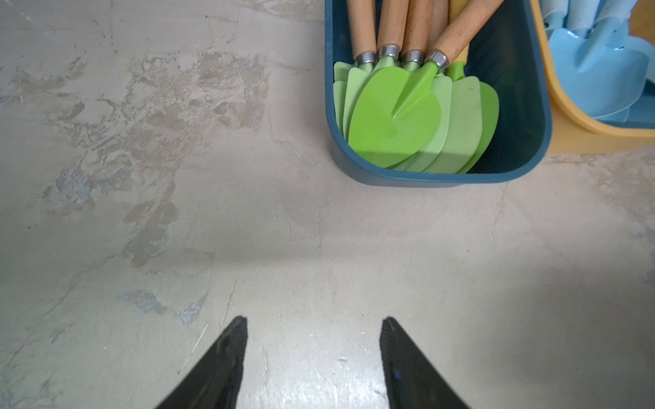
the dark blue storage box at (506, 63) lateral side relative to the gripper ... right
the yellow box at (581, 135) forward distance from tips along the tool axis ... 11.8 centimeters
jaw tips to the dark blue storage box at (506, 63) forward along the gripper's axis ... 16.2 centimeters
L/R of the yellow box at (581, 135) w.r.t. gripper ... right
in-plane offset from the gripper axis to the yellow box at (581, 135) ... right: 20.6 centimeters, up: 4.9 centimeters
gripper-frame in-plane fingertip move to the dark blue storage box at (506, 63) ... right: 16.2 centimeters, up: 9.7 centimeters
